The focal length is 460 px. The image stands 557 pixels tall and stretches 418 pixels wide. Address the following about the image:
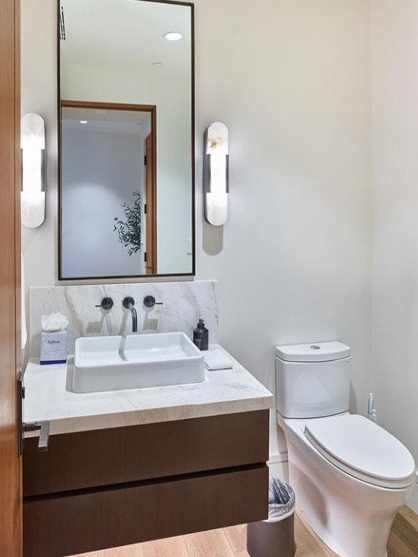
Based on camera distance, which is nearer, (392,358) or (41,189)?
(41,189)

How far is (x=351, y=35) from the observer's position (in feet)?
7.82

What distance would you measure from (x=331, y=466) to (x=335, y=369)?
0.56 metres

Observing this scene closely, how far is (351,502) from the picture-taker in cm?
178

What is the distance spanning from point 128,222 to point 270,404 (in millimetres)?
1038

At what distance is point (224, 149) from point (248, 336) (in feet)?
3.00

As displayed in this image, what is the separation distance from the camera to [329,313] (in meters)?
2.42

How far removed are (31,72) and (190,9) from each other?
2.54 ft

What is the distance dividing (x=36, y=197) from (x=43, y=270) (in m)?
0.31

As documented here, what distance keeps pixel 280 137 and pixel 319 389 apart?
4.13 feet

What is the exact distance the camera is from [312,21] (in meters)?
2.32

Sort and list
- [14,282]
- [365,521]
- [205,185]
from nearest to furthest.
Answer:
[14,282]
[365,521]
[205,185]

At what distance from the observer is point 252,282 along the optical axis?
7.51ft

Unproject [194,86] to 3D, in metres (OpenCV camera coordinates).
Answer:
(-0.07, -0.89, 2.14)

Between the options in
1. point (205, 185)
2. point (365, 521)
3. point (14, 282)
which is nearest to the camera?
point (14, 282)

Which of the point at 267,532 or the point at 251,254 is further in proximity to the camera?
the point at 251,254

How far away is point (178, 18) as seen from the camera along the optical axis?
2.11m

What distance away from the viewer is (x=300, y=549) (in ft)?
6.35

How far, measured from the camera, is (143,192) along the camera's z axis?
2.09m

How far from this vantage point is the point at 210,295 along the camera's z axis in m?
2.20

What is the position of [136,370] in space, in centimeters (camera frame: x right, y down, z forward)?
(-25, 31, 156)

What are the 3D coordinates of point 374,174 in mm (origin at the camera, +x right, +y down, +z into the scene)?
(879, -553, 2429)

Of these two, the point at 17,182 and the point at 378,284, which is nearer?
the point at 17,182
